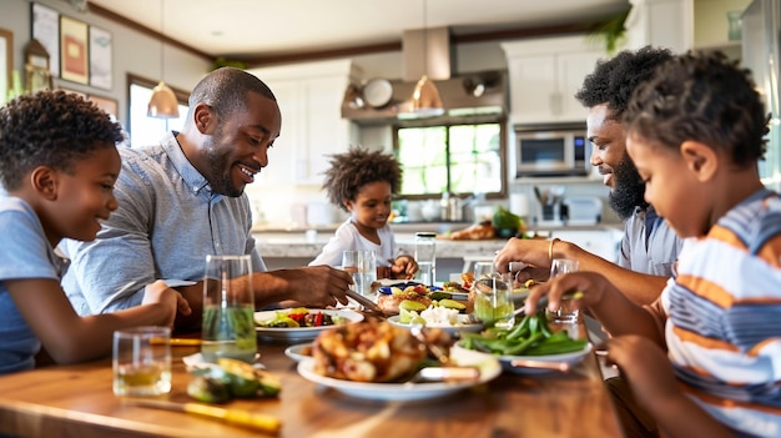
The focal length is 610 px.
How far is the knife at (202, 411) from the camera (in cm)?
76.5
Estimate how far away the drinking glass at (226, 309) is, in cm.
105.6
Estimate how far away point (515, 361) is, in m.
0.97
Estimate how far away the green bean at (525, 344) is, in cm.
99.5
